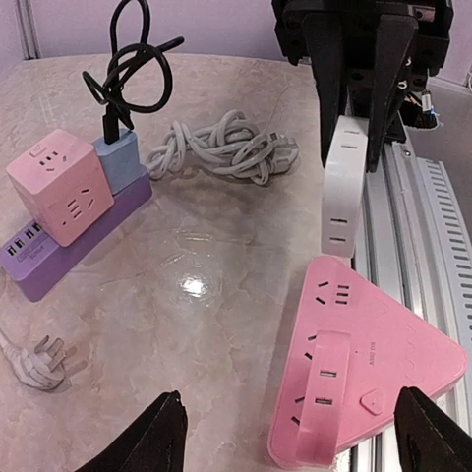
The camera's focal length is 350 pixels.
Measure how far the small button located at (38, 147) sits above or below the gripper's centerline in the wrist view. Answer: A correction of 5.4 cm up.
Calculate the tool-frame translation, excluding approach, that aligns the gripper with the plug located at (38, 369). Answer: Move the gripper 16.0 cm to the left and 6.6 cm down.
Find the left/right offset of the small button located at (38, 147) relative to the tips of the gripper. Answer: Looks like 19.1 cm to the left.
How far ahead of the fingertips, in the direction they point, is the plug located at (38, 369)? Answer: Close to 5.7 cm.
